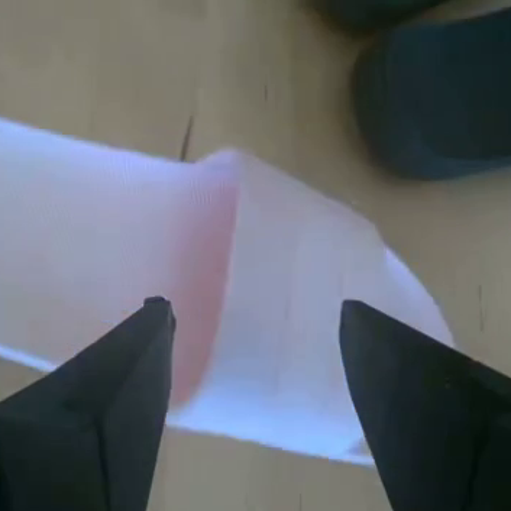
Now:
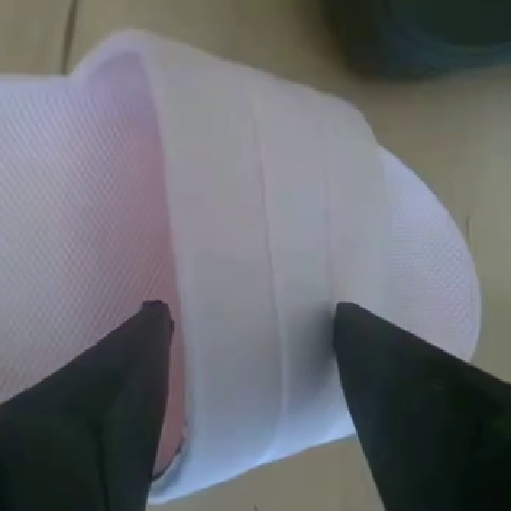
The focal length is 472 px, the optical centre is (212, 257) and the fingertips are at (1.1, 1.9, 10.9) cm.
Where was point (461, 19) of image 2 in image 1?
[468, 137]
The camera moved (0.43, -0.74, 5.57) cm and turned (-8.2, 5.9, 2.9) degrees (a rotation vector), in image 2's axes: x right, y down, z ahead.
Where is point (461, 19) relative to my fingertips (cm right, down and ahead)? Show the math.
Match in image 1: (468, 137)
Lens distortion: small
Corrected for the turn = (468, 137) rotated by (8.2, -5.9, -2.9) degrees = (411, 58)
Parallax in x = 411 - 461 = -50 px
Pixels from centre = 411 - 212 = 199 px
Depth = (focal length * move right - pixels from centre * move ahead) / parallax = (472 * 0.43 - 199 * 5.57) / (-50) = (202.96 - 1108.43) / (-50) = -905.47 / (-50) = 18.1 cm
Right of the camera: about 9.7 cm
Down from the camera: about -9.3 cm
Offset = (right, down, depth) - fingertips = (9.7, -9.3, 18.1) - (1.1, 1.9, 10.9) = (8.6, -11.2, 7.2) cm
Between the fingers? no
